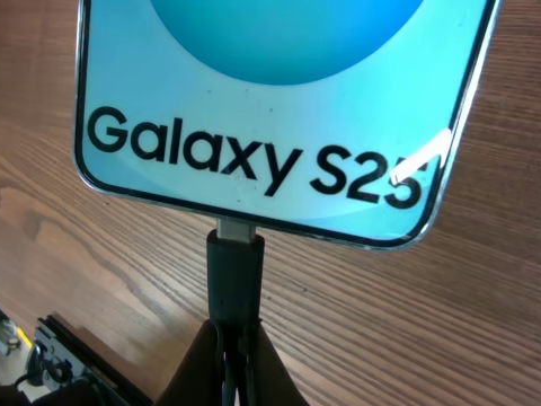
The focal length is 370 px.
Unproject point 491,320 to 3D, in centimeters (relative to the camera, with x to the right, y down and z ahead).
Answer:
(14.3, 7.6, 25.2)

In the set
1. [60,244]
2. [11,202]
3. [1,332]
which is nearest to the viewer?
[60,244]

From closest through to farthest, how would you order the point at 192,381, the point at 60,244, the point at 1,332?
the point at 192,381
the point at 60,244
the point at 1,332

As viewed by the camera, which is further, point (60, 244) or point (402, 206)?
point (60, 244)

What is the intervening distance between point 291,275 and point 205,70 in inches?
10.41

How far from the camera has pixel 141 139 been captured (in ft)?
0.226

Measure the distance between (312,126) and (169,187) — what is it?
0.030 meters

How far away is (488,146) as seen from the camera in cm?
25.3

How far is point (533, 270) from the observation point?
0.242m

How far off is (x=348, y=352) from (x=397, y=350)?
36 millimetres

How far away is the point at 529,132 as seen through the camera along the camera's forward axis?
24.4cm

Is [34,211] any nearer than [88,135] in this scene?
No

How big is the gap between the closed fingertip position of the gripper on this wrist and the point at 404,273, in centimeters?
21.0

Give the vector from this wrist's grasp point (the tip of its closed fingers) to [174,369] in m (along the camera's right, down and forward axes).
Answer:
(-0.091, 0.139, 0.279)

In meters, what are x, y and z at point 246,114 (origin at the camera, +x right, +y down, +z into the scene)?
(-0.005, -0.016, 0.067)

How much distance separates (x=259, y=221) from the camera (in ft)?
0.233

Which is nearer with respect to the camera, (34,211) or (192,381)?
(192,381)

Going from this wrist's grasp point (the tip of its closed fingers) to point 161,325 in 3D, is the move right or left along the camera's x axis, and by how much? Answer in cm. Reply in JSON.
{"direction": "left", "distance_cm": 10.7}

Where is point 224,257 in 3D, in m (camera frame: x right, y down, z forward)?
(-0.010, 0.012, 0.082)

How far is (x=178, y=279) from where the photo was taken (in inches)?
14.59

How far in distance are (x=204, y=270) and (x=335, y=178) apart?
0.306 meters

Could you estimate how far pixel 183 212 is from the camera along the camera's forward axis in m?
0.369

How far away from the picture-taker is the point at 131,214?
403 mm

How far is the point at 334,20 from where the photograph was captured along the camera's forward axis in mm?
64

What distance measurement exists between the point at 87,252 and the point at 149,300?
118 mm

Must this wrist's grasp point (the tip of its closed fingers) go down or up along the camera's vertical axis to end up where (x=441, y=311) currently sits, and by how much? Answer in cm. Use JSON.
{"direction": "down", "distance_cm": 4.0}

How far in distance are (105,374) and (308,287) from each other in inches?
10.61
